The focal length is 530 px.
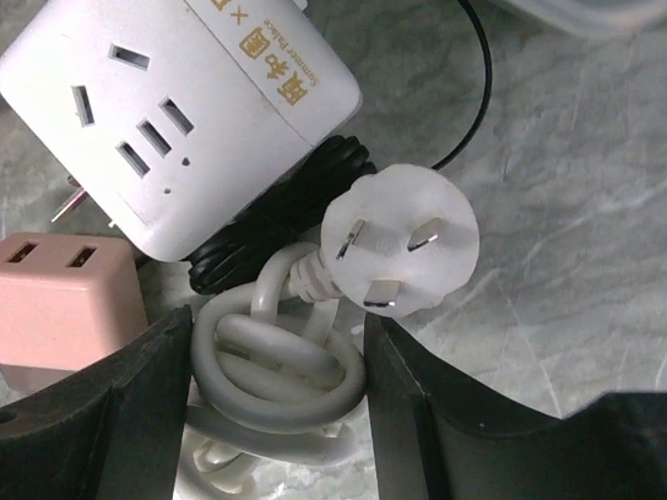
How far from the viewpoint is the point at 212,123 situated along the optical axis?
0.335 ft

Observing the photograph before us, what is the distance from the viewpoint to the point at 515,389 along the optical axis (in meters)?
0.17

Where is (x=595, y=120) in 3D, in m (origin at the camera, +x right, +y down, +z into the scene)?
(0.073, -0.036, 0.152)

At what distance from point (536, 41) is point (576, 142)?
0.100ft

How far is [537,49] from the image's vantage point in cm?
14.9

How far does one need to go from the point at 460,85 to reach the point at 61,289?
4.90 inches

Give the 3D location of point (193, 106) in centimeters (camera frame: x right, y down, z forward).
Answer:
(-2.7, -2.8, 10.1)

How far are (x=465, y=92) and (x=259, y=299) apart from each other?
0.08m

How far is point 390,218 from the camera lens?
0.401 ft

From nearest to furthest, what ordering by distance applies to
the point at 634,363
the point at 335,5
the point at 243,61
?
the point at 243,61, the point at 335,5, the point at 634,363

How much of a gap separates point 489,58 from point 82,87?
0.11 m

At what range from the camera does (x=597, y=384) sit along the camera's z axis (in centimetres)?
17.1

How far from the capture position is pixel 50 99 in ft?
0.34

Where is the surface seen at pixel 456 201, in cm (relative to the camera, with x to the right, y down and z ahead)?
(2.7, -1.1, 12.1)

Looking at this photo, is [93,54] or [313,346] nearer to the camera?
[93,54]

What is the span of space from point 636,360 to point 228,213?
0.14 meters

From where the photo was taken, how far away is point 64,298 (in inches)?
5.57

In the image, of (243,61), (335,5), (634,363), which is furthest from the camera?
(634,363)

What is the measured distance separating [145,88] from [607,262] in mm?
137

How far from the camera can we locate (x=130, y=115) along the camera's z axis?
0.336ft

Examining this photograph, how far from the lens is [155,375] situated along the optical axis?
0.10 m

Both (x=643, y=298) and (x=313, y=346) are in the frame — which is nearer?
(x=313, y=346)

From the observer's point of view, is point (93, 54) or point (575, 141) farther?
point (575, 141)
